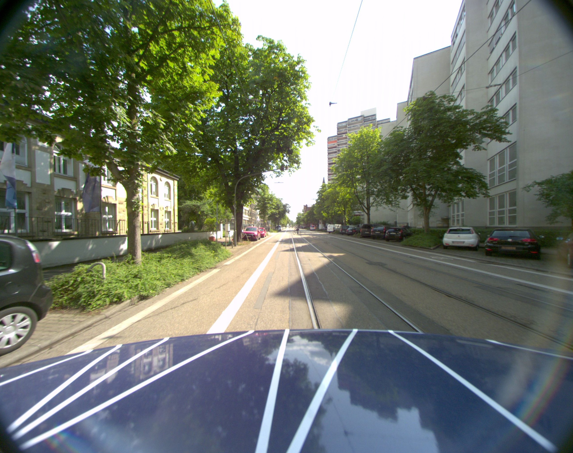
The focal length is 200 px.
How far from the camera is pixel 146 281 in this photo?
213 inches

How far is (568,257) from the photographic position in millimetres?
7390

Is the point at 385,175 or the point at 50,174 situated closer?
the point at 50,174

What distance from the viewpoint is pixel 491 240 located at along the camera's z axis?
32.4 ft

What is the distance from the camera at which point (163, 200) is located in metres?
23.2

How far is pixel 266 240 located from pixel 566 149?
84.4 ft

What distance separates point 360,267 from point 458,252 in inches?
331

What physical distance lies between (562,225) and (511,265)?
12114 mm

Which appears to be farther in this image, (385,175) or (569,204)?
(385,175)

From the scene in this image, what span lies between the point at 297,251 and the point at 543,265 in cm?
1095

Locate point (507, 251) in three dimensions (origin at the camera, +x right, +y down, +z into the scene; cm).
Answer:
(1020, 104, 935)

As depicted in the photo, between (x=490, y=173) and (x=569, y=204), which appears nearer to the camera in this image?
(x=569, y=204)

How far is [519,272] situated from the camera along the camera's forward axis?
7.17 metres

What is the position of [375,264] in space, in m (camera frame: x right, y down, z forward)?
(3.73, 1.52, 8.54)

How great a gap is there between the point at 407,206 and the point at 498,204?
69.7 ft

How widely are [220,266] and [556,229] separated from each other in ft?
75.4

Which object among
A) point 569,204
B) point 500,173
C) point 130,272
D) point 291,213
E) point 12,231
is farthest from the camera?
point 291,213

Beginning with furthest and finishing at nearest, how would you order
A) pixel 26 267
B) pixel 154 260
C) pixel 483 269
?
pixel 483 269 → pixel 154 260 → pixel 26 267

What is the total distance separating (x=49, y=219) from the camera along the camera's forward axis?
1218cm

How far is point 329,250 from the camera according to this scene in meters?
13.4

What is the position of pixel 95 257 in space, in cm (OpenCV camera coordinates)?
(-837, 125, 877)

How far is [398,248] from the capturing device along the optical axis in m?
14.4

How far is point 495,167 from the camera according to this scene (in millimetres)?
18574
